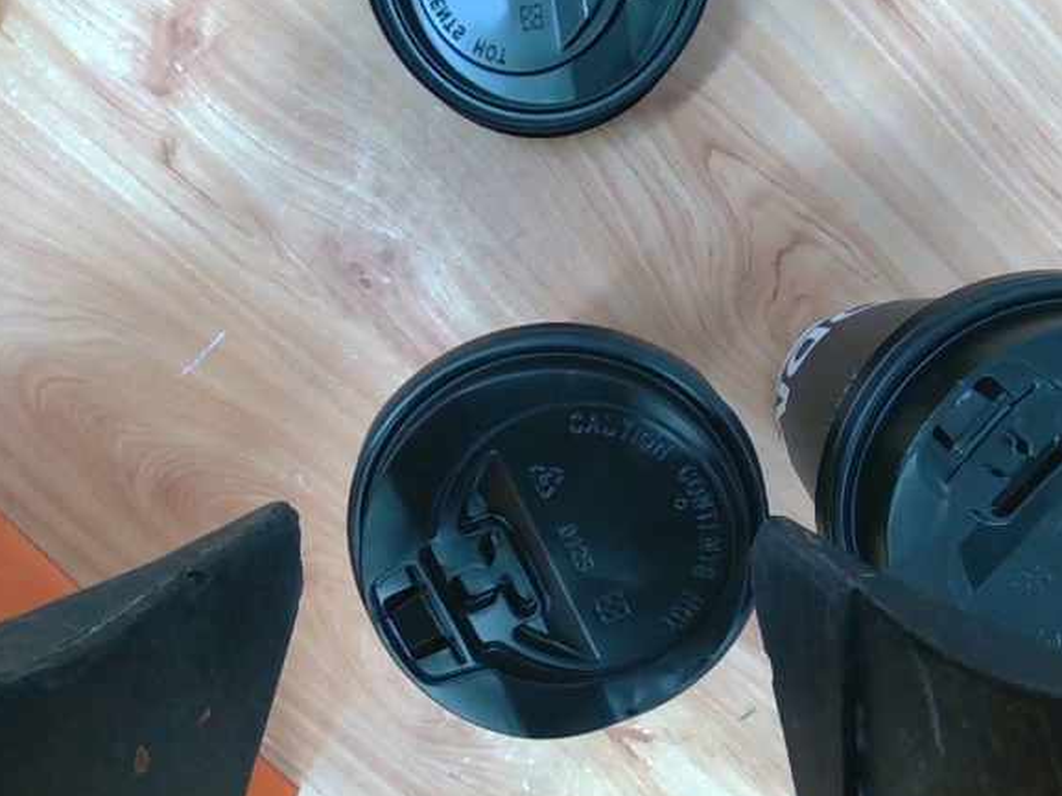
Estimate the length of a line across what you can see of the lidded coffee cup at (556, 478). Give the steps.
Physical span ≈ 8.6 cm
Opposite edges: (556, 325), (556, 737)
Span in the image = 737 − 325 = 412 px
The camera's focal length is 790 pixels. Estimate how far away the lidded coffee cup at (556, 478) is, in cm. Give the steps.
Distance from the camera = focal length × physical span ÷ span in the image = 790 × 8.6 ÷ 412 = 16.5 cm
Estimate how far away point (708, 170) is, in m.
0.25
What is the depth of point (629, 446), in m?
0.15
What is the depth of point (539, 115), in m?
0.22
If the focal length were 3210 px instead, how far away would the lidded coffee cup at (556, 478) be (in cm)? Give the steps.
Distance from the camera = focal length × physical span ÷ span in the image = 3210 × 8.6 ÷ 412 = 67.0 cm
